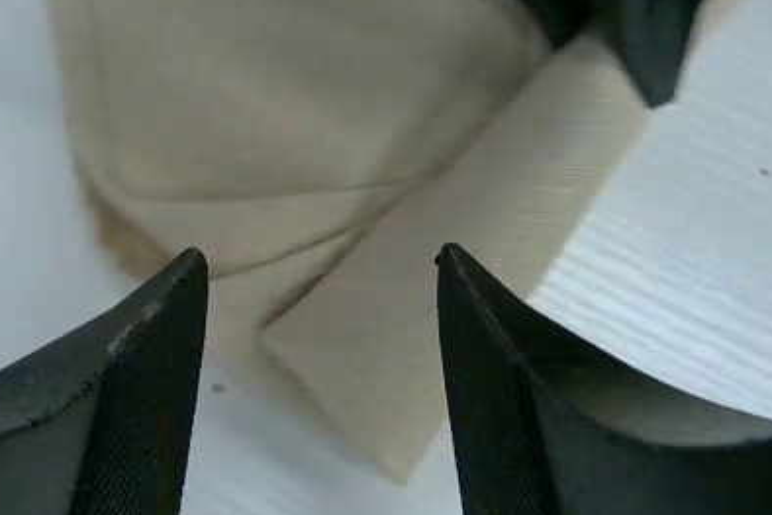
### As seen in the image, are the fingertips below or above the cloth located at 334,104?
below

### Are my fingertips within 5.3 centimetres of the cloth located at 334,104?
no

